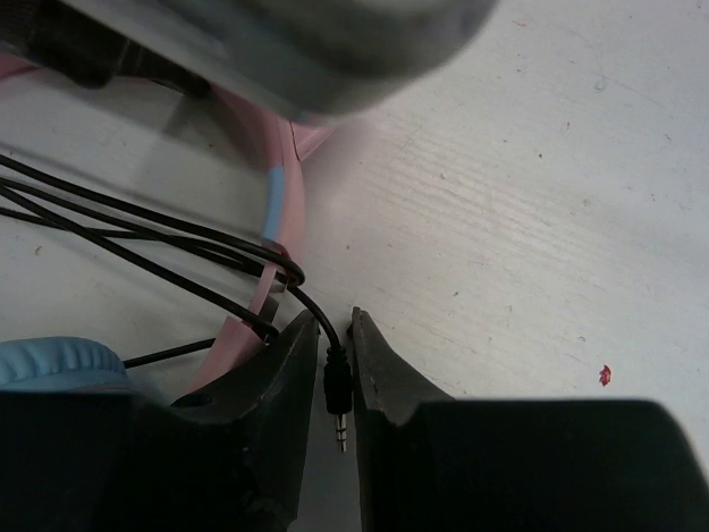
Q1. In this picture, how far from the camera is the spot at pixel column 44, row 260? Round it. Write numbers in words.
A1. sixteen centimetres

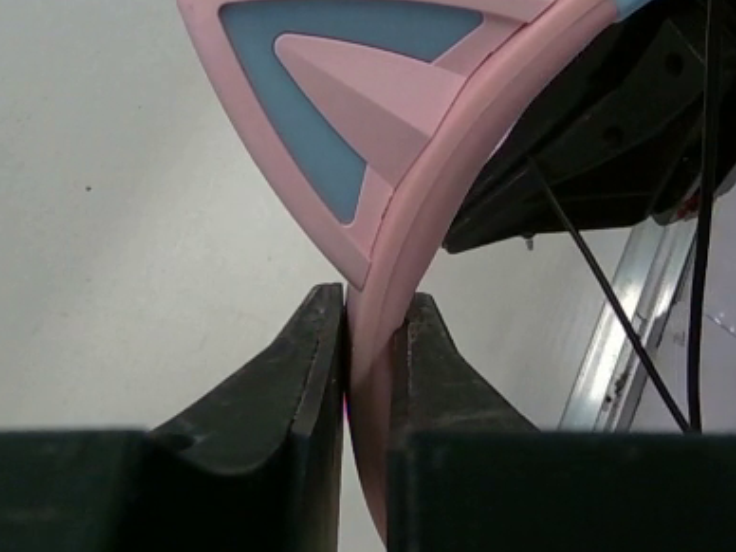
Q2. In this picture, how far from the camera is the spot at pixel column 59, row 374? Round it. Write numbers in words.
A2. forty-five centimetres

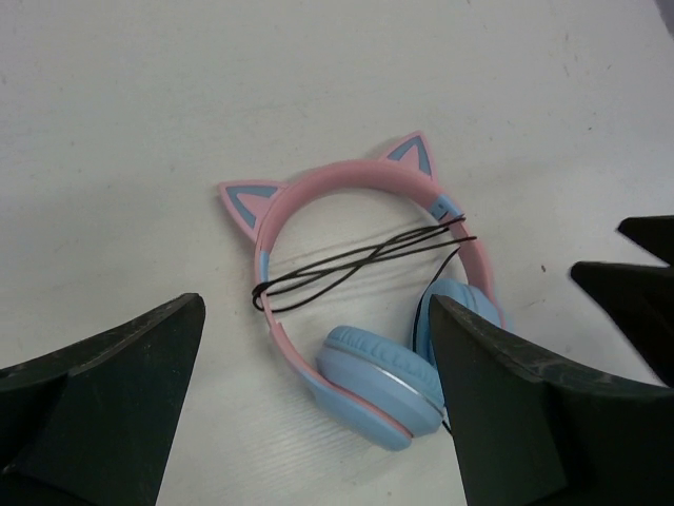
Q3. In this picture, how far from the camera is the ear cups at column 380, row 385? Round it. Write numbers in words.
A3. twenty-four centimetres

